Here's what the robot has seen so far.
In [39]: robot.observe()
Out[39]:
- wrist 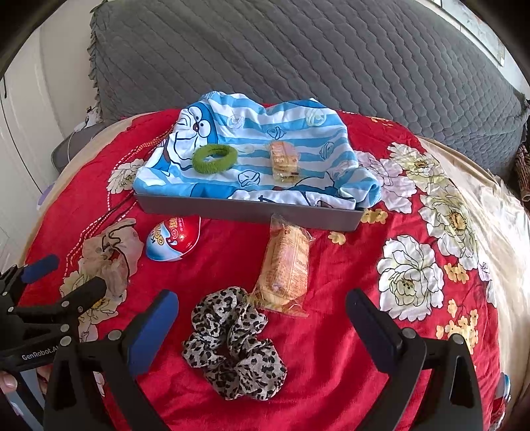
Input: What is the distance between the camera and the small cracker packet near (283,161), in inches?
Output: 10.7 in
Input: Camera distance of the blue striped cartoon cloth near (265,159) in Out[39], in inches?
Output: 12.5 in
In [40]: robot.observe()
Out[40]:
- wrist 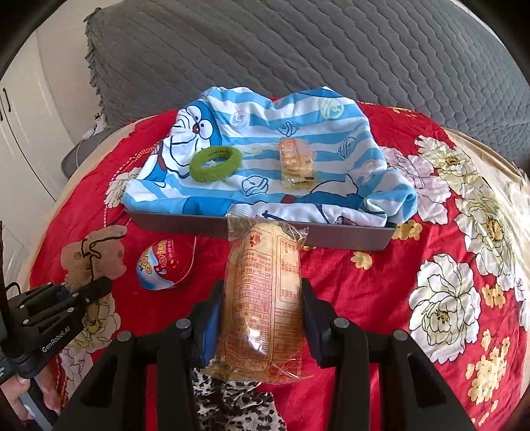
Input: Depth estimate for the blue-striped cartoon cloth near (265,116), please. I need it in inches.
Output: 11.3 in
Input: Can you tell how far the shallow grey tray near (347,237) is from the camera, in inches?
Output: 6.6 in
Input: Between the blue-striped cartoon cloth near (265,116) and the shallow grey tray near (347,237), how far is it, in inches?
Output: 9.2 in
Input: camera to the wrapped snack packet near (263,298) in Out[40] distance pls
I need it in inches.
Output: 3.6 in
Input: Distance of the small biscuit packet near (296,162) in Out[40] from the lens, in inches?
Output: 8.7 in
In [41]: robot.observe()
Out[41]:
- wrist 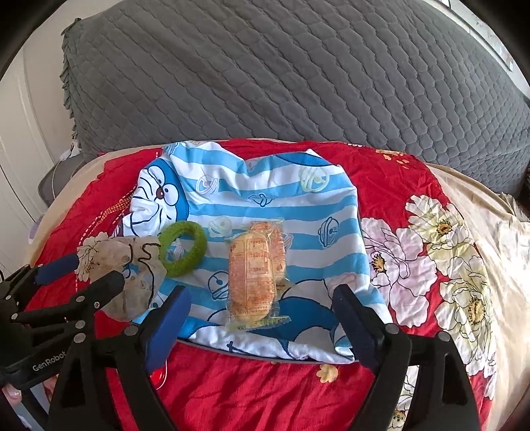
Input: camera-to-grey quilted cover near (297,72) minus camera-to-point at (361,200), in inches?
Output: 2.8 in
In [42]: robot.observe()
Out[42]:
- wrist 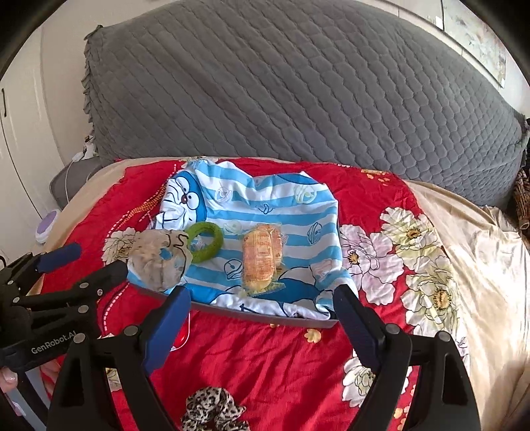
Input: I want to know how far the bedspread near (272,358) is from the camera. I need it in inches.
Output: 8.5 in
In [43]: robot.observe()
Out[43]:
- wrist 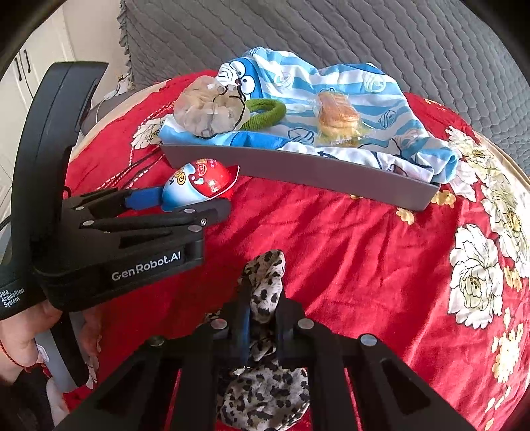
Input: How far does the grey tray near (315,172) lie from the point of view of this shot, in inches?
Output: 6.8 in
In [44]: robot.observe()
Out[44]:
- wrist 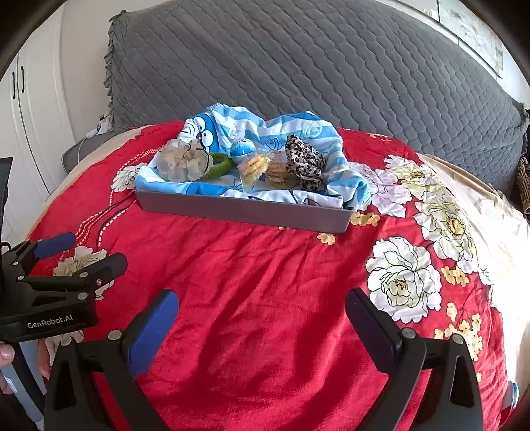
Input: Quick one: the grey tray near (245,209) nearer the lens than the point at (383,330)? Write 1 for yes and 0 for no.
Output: 0
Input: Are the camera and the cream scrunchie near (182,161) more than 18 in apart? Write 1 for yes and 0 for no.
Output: 0
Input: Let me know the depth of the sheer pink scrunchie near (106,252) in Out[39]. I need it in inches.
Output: 7.5 in
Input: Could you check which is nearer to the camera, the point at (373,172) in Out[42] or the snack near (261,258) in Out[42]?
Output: the snack near (261,258) in Out[42]
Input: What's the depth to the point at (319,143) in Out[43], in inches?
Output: 8.5 in
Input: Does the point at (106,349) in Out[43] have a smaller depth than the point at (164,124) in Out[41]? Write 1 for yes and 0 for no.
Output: 1
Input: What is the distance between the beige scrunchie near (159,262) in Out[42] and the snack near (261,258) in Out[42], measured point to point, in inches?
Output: 5.3 in
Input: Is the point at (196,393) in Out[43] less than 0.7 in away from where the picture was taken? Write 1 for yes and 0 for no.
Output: 0
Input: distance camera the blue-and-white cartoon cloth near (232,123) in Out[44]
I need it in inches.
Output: 14.3 in
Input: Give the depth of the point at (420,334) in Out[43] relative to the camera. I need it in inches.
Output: 3.8 in
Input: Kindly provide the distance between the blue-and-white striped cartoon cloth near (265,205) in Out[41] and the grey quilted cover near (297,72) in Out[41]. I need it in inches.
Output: 13.6 in
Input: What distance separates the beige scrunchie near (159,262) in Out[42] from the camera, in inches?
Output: 9.4 in
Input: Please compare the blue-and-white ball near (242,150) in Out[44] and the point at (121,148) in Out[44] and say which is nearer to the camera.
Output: the blue-and-white ball near (242,150) in Out[44]
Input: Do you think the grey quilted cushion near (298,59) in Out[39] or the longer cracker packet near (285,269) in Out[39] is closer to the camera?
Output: the longer cracker packet
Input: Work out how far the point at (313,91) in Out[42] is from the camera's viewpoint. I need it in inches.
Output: 17.4 in
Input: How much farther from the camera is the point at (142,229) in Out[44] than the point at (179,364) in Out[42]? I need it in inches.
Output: 1.7 in
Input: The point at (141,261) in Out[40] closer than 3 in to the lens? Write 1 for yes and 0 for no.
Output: 0
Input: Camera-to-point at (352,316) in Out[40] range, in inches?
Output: 5.7 in
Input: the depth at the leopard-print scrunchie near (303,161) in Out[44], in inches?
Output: 10.1 in
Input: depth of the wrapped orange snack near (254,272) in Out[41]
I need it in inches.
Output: 6.7 in
